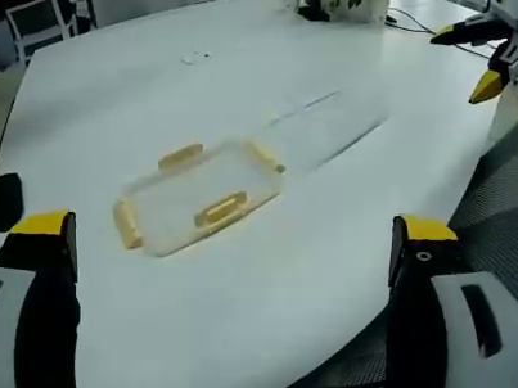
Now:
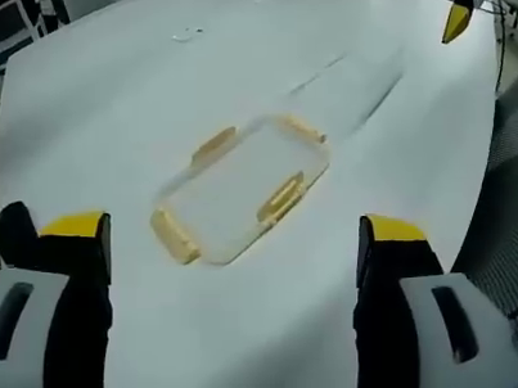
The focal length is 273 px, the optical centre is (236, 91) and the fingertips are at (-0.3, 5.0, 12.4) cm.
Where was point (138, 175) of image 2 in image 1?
[114, 171]
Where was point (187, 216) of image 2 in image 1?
[141, 211]
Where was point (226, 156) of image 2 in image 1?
[191, 170]
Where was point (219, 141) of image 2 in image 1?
[184, 155]
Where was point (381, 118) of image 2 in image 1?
[347, 158]
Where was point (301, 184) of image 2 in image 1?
[243, 204]
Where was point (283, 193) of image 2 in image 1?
[221, 206]
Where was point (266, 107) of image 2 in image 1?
[239, 132]
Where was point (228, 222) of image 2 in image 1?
[173, 222]
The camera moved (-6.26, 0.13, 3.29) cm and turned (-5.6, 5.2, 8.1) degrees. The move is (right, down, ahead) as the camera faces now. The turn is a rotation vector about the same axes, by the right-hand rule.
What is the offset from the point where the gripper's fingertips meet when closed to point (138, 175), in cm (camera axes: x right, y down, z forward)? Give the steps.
In image 1: (114, 171)
Lens distortion: too large to triangulate
Depth ≈ 29.0 cm
Right of the camera ≈ -11.3 cm
Down from the camera ≈ 9.6 cm
From the fingertips = (right, down, depth) - fingertips = (-11.3, 9.6, 29.0) - (-0.3, 5.0, 12.4) = (-11.0, 4.6, 16.6) cm
Between the fingers? no
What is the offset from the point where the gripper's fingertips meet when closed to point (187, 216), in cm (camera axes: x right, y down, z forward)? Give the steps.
In image 1: (141, 211)
Lens distortion: too large to triangulate
Depth ≈ 24.2 cm
Right of the camera ≈ -4.7 cm
Down from the camera ≈ 12.1 cm
From the fingertips = (right, down, depth) - fingertips = (-4.7, 12.1, 24.2) - (-0.3, 5.0, 12.4) = (-4.4, 7.1, 11.8) cm
Between the fingers? no
